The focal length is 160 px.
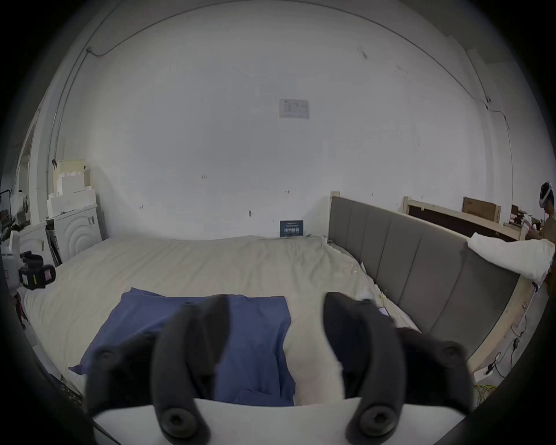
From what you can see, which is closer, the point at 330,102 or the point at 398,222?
the point at 398,222

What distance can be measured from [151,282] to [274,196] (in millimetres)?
935

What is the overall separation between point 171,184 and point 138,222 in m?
0.515

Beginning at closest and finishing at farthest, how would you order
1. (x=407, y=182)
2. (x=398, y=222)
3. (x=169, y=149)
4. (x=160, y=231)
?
1. (x=398, y=222)
2. (x=169, y=149)
3. (x=160, y=231)
4. (x=407, y=182)

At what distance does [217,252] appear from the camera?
0.915m

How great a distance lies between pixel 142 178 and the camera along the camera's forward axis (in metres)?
1.030

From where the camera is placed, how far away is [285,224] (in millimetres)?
1233

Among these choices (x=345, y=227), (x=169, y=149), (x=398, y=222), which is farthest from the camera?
(x=169, y=149)

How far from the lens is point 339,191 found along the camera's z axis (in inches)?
44.82

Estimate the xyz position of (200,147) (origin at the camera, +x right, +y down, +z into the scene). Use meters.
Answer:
(-0.566, -0.550, 1.035)

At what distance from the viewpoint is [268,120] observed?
1.031 m

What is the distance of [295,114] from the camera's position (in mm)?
1033

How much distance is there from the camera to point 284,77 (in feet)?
3.087

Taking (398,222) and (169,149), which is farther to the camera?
(169,149)

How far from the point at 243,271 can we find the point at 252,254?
181 mm

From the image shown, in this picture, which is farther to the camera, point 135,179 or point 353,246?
point 135,179

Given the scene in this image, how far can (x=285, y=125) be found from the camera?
1.050 m

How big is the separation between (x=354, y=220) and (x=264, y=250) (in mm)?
525

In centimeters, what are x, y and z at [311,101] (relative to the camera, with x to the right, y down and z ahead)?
(25.2, -92.2, 101.0)

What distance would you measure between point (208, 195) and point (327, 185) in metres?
0.894

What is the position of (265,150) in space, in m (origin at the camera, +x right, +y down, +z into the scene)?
(-0.088, -0.510, 1.089)

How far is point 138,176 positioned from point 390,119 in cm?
225.7

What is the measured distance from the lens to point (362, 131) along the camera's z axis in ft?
3.583
